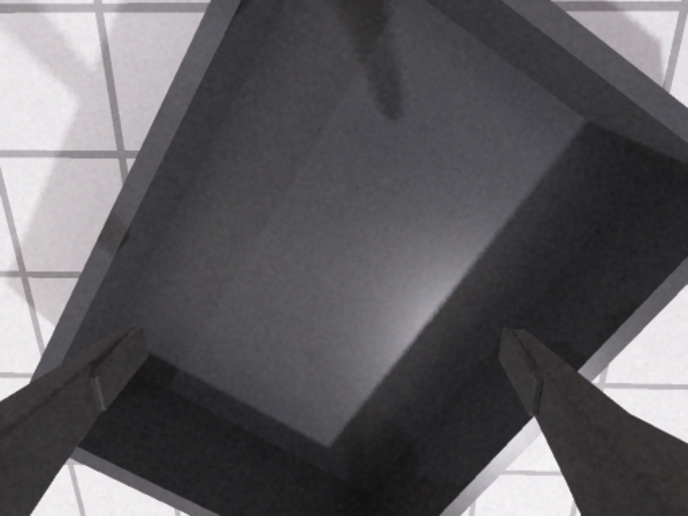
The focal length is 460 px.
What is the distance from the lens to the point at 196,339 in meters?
0.209

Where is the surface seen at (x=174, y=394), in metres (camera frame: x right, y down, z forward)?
(-0.081, 0.065, 0.218)

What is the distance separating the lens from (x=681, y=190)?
6.16 inches

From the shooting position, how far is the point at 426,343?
20.6 centimetres

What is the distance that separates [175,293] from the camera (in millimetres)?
202

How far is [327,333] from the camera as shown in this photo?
20.6cm

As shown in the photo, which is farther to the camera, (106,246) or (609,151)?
(609,151)

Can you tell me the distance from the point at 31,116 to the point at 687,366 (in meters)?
0.301

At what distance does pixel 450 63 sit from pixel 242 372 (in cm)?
15.9

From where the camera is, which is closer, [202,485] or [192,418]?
[202,485]

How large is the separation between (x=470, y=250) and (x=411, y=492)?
10.9 cm

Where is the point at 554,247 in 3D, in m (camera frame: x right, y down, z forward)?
(0.087, -0.004, 0.190)

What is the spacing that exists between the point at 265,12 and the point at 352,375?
15.2cm

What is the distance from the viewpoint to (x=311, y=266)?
196mm

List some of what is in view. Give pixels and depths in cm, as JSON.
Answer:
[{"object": "bin", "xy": [372, 250], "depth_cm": 19.3}]

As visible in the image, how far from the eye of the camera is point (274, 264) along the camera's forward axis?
19.6cm

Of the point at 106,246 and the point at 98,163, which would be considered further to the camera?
the point at 98,163

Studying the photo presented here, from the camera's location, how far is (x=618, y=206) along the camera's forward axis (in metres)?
0.182
